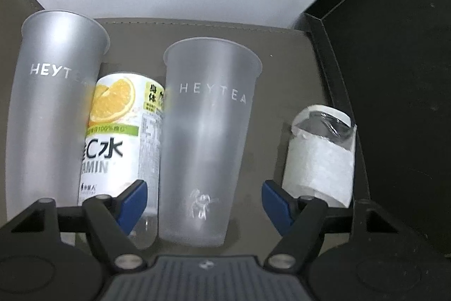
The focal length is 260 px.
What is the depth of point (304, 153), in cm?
20.8
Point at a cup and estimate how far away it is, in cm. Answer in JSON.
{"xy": [211, 75], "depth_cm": 19.1}
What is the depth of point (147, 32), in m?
0.272
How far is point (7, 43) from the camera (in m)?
0.180
